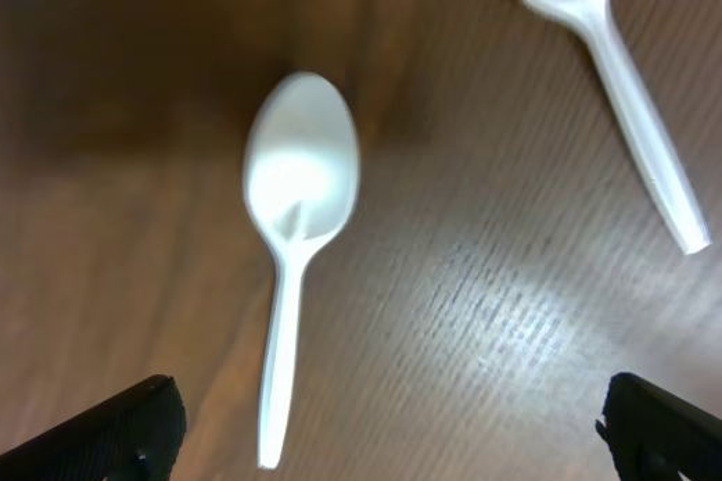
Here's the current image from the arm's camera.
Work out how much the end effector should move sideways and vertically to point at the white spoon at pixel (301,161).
29 mm left / 34 mm up
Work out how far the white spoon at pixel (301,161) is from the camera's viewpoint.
155 mm
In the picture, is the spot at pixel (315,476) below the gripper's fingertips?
yes
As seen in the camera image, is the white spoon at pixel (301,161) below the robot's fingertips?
no
